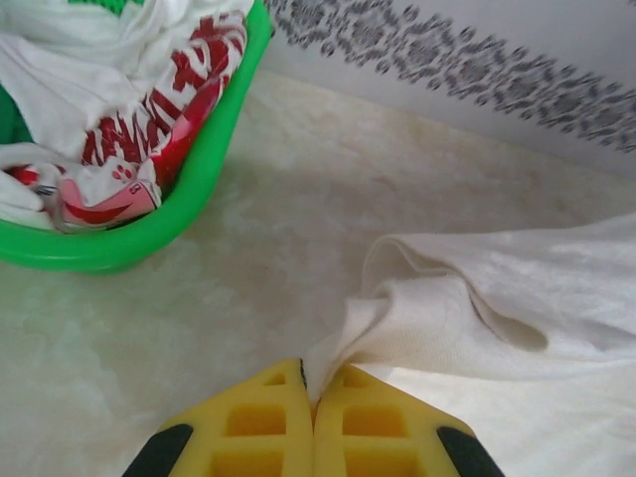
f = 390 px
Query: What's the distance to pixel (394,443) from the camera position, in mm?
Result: 60 millimetres
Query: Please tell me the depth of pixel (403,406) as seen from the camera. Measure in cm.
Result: 7.1 centimetres
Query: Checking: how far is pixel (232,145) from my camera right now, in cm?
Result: 34.0 centimetres
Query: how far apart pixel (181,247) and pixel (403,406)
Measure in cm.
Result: 23.7 centimetres
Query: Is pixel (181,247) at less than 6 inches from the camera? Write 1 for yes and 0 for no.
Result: 0
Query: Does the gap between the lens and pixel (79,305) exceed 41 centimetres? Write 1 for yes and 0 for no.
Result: 0
